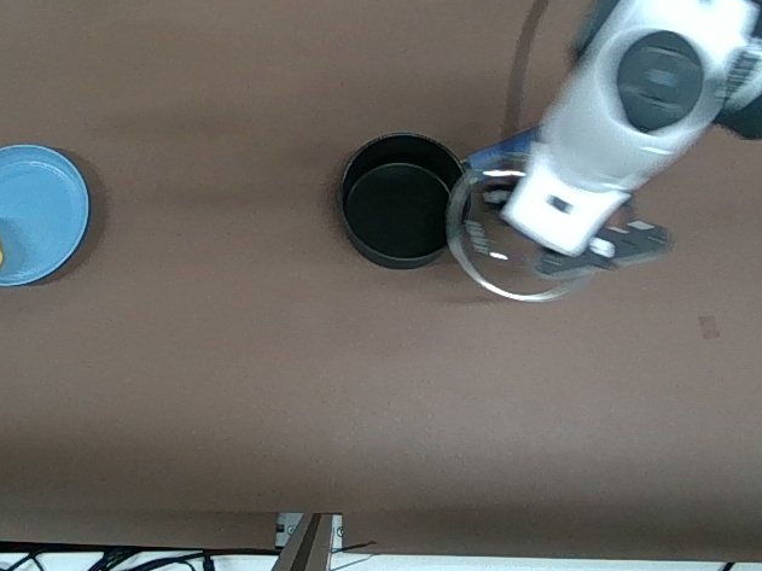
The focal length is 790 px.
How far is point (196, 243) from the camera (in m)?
1.08
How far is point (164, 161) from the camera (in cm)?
111.6
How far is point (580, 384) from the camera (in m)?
1.02
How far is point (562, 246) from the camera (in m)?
0.64
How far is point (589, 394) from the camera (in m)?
1.01
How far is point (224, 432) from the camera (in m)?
1.00
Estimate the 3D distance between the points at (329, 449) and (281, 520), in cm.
10.1
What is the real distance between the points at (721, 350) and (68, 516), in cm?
85.8
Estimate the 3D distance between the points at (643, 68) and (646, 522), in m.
0.69
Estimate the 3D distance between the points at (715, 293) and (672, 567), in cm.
34.8
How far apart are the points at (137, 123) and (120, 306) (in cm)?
26.3
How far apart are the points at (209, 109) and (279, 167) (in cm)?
13.6
